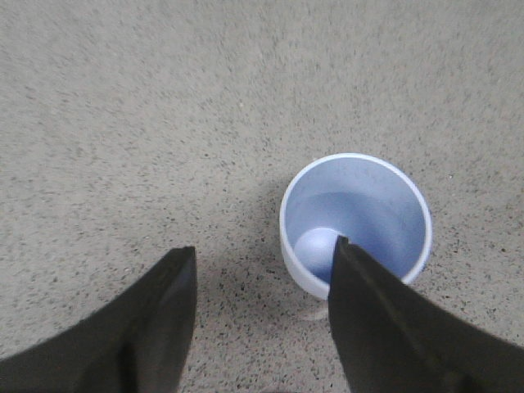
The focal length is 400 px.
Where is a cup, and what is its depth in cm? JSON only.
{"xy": [352, 196], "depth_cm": 26.4}
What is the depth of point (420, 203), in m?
0.214
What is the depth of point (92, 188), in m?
0.329
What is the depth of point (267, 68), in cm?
37.8
